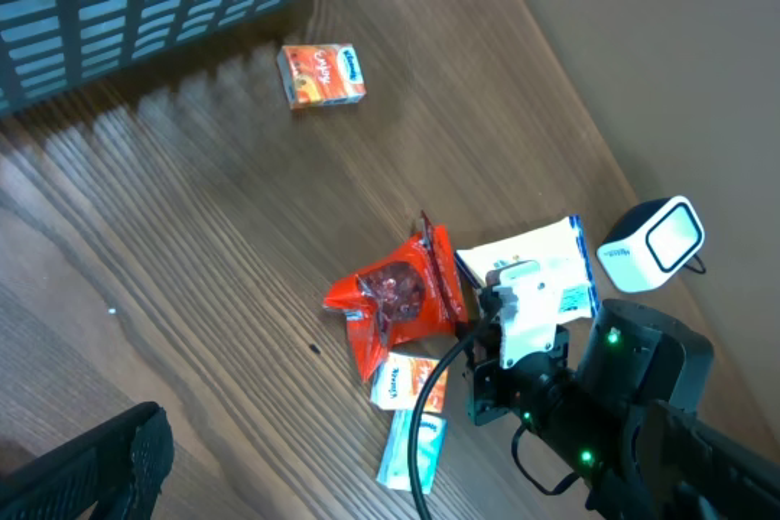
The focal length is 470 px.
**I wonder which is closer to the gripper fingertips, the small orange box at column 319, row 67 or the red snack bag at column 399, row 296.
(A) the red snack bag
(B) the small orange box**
A

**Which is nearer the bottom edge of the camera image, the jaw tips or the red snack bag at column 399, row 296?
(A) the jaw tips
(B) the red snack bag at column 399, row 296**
A

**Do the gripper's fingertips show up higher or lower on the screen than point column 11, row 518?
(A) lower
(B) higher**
B

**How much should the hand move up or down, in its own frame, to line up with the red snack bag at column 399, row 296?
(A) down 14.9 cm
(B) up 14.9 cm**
A

